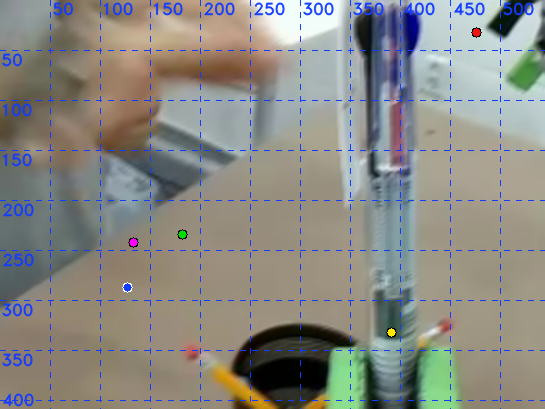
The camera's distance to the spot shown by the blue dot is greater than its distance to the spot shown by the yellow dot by 0.461 m.
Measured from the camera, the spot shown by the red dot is 1.797 m away.
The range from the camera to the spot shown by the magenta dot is 0.643 m.
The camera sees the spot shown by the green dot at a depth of 0.659 m.
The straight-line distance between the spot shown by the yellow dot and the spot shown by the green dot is 0.540 m.
